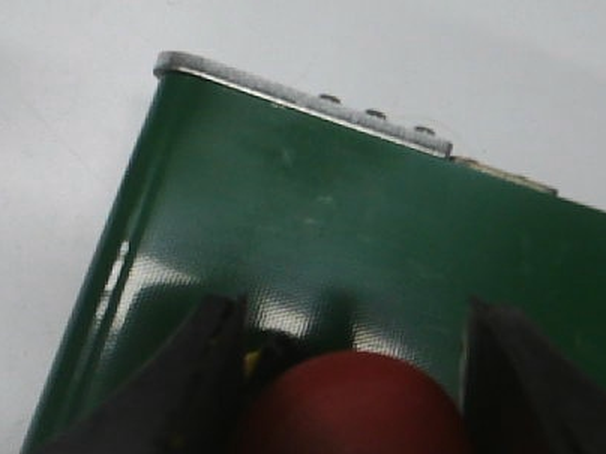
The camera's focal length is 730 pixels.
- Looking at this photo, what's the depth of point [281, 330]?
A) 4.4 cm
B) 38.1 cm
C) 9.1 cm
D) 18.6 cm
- D
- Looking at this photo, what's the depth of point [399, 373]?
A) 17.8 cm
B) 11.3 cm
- B
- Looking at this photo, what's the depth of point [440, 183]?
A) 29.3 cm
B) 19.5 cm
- B
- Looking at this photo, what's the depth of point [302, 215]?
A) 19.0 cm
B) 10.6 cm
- A
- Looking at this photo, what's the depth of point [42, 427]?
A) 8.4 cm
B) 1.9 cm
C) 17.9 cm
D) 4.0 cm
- C
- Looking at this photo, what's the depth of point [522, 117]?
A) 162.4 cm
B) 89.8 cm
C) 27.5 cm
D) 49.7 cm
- C
